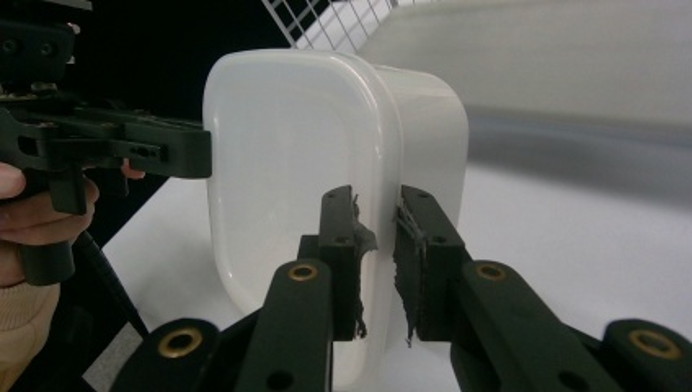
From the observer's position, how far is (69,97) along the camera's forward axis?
196mm

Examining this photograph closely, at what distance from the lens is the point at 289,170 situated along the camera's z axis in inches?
5.81

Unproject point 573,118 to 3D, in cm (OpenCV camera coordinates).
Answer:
(14.8, -5.0, 22.8)

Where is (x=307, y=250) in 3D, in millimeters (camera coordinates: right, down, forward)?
(-9, 13, 83)

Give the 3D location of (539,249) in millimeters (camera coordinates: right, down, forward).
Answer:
(113, 31, 205)

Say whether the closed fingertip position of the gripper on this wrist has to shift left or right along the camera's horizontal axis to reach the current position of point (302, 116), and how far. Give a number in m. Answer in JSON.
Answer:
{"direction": "left", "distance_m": 0.024}

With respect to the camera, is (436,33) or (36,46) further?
(436,33)

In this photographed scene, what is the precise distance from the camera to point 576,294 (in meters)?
0.183

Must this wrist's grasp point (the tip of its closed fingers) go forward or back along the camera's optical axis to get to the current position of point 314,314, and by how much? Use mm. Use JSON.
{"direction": "back", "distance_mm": 55}

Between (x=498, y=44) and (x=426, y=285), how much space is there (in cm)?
29.9

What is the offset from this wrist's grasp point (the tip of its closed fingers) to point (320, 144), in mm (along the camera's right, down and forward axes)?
(-17, -24, 11)

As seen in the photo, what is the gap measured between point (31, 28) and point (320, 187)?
7.29 inches

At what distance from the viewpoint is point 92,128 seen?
161 mm

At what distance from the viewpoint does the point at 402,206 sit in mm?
96

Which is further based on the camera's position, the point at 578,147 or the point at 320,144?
the point at 578,147

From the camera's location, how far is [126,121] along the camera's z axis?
0.592 feet

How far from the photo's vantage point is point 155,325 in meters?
0.318

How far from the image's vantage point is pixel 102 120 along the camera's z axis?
18.6 centimetres

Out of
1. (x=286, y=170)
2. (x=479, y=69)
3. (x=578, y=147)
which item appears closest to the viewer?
(x=286, y=170)

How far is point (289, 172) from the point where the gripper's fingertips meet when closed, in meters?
0.051

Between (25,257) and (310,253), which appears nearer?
(310,253)

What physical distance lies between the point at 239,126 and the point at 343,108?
0.079 meters

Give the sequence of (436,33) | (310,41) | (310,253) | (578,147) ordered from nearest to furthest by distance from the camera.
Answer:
(310,253)
(578,147)
(436,33)
(310,41)

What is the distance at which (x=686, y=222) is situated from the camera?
17.9 cm

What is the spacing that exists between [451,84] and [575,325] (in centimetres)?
20.8

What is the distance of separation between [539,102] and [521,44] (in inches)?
2.93

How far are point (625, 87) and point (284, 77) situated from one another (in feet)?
0.730
